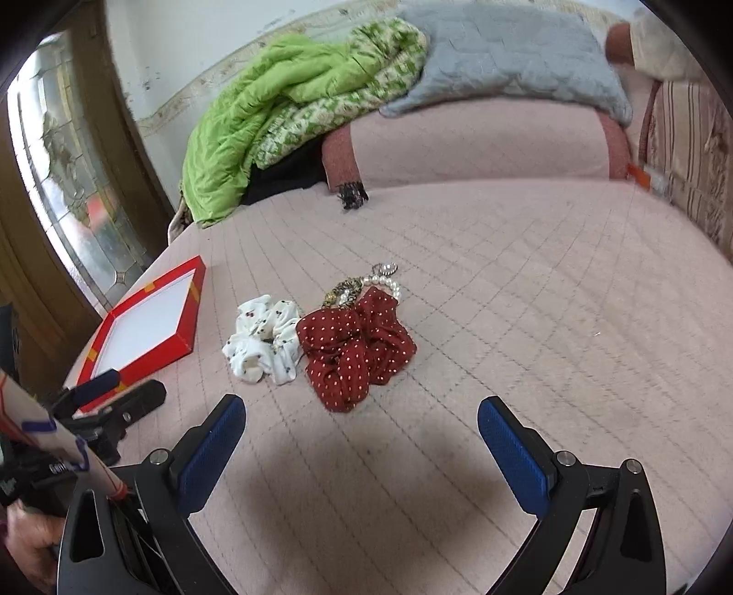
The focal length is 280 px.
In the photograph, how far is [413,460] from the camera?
0.528 feet

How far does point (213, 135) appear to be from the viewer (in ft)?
2.020

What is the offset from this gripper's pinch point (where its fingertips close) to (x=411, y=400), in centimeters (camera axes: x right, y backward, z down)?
(3.5, -6.8, 2.5)

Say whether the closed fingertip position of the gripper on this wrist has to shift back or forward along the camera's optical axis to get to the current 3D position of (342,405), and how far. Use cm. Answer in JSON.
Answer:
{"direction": "forward", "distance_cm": 6.2}

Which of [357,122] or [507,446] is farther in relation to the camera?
[357,122]

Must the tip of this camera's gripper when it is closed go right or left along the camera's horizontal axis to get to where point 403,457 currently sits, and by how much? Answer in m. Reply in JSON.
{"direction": "right", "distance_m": 0.026}

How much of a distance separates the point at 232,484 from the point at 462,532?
0.538 feet

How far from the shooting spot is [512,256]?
0.295 metres

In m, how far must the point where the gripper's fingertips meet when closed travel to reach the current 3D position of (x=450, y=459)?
0.081

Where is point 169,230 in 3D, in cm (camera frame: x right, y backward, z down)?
(-67.3, -78.6, -30.0)

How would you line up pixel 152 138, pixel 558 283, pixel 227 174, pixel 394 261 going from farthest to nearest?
pixel 152 138 → pixel 227 174 → pixel 394 261 → pixel 558 283

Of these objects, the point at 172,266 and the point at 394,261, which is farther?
the point at 172,266

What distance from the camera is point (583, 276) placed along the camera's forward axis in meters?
0.239

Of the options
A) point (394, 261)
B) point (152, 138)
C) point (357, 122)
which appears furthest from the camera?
point (152, 138)

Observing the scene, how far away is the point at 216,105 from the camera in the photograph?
625 mm

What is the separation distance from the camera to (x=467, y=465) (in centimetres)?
14.9

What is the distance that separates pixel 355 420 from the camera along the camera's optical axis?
0.638 ft

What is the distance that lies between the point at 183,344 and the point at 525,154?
28.16 inches

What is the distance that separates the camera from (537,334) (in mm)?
209

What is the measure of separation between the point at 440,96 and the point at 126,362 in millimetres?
781

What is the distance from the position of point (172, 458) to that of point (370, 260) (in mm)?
322

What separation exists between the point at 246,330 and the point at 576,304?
1.047ft

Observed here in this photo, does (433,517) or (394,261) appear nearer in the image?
(433,517)

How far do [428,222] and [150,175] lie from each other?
4.076 feet

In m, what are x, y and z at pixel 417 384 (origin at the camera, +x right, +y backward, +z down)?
(0.042, -0.207, 0.052)

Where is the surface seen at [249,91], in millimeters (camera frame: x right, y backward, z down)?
(-305, -535, -609)

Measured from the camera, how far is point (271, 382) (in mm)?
241
